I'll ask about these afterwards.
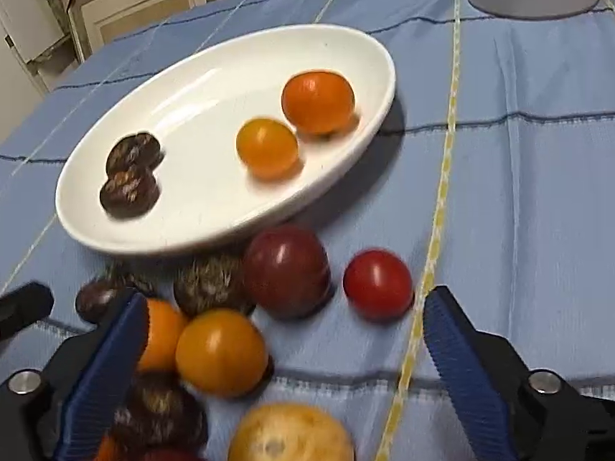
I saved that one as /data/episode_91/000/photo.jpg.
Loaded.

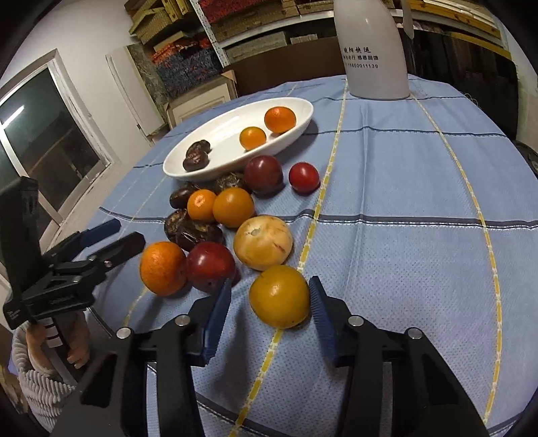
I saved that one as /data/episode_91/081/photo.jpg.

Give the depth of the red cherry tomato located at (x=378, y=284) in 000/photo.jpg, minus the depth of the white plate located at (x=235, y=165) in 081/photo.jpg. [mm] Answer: -48 mm.
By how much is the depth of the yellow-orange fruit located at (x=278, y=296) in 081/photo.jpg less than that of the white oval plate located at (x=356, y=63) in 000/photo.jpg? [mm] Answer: 210 mm.
